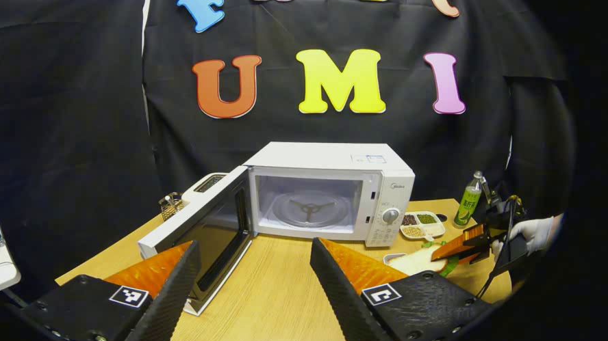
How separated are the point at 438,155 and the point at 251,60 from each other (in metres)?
0.901

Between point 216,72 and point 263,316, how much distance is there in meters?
0.943

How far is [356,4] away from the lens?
0.651 m

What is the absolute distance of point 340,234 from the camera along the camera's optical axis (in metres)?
0.549

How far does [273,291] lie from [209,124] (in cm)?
74.9

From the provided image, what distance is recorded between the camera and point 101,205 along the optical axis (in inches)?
24.53

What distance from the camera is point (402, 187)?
436 millimetres

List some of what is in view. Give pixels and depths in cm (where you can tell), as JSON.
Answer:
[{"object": "glass turntable", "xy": [311, 209]}, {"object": "white microwave", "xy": [330, 175], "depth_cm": 47.5}, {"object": "sandwich", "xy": [422, 257], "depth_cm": 38.3}, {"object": "white toaster", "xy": [207, 182]}]

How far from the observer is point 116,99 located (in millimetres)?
613

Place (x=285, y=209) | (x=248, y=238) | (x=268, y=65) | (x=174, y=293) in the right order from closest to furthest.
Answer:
(x=174, y=293), (x=248, y=238), (x=285, y=209), (x=268, y=65)

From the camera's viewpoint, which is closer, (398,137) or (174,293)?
(174,293)

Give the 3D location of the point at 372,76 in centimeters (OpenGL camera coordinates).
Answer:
(29.2, 40.9, -77.2)

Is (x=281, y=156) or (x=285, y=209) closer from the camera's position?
(x=281, y=156)

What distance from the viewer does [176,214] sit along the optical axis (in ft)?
0.942

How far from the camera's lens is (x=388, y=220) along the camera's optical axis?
1.551 feet

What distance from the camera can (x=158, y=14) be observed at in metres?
0.618

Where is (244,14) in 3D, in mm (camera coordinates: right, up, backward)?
(-213, 750, -680)

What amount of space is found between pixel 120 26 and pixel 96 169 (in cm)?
75.6
